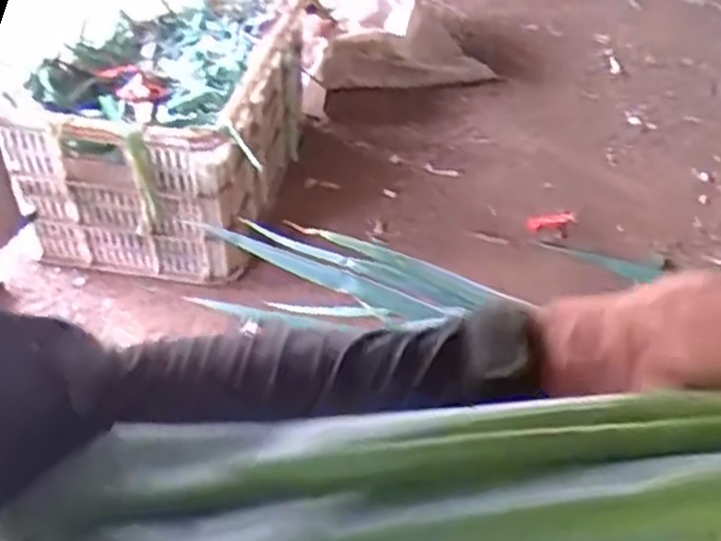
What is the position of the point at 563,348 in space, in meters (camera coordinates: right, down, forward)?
(0.083, 0.032, 0.305)

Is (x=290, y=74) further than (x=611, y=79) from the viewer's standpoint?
No

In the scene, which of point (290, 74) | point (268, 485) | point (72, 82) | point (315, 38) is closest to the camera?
point (268, 485)

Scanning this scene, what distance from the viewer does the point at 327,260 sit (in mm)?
1013

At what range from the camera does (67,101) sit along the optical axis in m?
1.281

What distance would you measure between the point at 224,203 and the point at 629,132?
44.36 inches

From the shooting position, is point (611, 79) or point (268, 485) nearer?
point (268, 485)

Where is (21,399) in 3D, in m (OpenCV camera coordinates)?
(-0.140, 0.053, 0.314)

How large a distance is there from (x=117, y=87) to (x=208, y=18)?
1.049ft

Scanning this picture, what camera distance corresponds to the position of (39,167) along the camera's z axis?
48.94 inches

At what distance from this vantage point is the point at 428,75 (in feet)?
6.208

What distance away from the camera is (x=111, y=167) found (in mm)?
1227

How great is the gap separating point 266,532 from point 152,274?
118.4cm

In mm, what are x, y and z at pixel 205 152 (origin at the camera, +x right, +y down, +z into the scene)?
(-244, -185, 1192)

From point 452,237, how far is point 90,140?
0.743 m

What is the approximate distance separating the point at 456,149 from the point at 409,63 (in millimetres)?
290

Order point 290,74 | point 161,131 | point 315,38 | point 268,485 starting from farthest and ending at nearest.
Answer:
point 315,38 > point 290,74 > point 161,131 > point 268,485

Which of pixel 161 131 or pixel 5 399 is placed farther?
pixel 161 131

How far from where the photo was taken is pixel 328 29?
5.846 ft

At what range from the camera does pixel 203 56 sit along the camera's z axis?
1470 millimetres

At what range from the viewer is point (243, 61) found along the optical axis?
55.53 inches

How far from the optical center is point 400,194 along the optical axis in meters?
1.589

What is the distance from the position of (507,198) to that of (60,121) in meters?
0.954
